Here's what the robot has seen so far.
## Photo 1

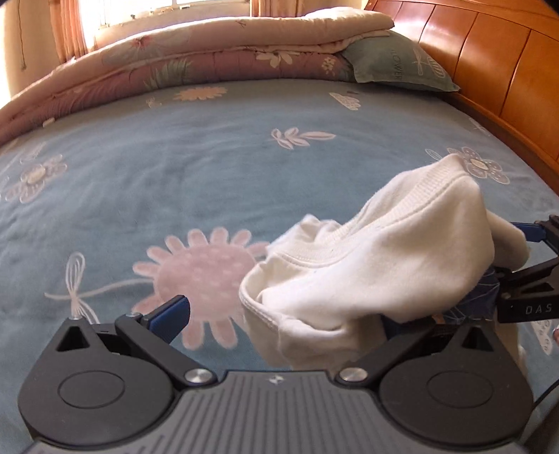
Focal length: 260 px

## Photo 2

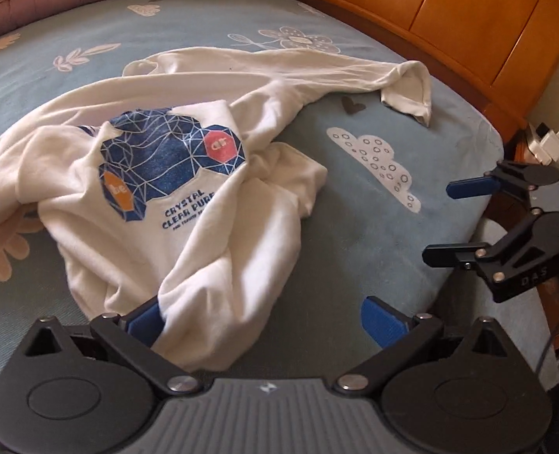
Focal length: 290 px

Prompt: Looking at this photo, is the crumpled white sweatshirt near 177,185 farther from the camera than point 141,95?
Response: no

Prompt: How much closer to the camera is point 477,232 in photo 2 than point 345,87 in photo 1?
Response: 430 mm

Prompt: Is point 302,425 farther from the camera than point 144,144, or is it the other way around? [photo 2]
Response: point 144,144

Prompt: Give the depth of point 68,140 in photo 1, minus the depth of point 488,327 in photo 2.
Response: 398 mm

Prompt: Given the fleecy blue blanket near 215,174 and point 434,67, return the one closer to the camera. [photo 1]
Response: the fleecy blue blanket near 215,174

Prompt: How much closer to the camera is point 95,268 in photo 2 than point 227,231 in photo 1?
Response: 154 mm

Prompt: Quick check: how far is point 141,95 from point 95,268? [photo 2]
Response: 191 mm

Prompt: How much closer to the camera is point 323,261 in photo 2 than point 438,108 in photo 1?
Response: 484 mm

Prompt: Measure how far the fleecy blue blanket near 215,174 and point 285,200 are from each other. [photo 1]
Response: 110 mm

